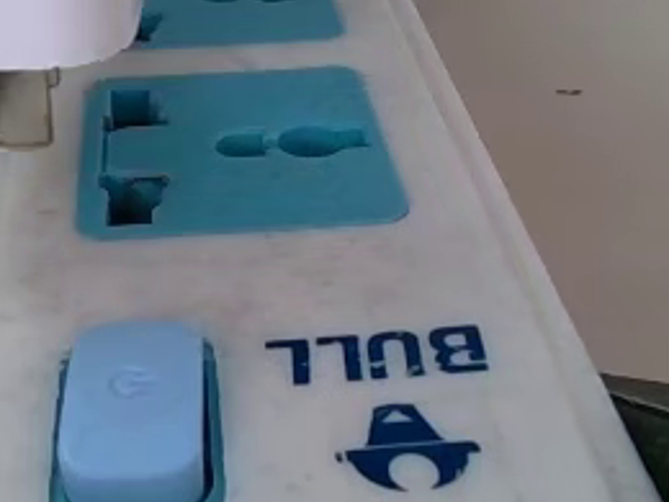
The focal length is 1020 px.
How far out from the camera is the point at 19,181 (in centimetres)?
10.0

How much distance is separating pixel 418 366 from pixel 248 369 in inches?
0.52

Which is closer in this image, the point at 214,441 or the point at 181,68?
the point at 214,441

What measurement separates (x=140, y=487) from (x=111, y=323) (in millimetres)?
19

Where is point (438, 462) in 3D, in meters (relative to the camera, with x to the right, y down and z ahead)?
(0.007, 0.015, 0.074)

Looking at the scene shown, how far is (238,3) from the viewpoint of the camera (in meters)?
0.13

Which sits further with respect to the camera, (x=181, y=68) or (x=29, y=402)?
(x=181, y=68)

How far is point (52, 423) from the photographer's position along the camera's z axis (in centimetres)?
7.4

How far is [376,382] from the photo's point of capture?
0.08 meters

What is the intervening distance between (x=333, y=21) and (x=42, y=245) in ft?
0.18

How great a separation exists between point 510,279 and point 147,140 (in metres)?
0.04

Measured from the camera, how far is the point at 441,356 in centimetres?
8.3

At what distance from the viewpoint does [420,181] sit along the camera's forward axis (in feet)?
0.34

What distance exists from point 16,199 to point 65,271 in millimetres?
13

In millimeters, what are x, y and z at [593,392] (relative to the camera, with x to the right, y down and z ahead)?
(20, 11, 82)

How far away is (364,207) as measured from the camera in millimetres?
100

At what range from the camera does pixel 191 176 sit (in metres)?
0.10

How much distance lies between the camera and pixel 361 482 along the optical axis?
0.07 meters

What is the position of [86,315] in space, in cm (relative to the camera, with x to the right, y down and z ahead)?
(-2.1, 0.5, 8.4)

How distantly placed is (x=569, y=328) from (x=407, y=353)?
0.049ft
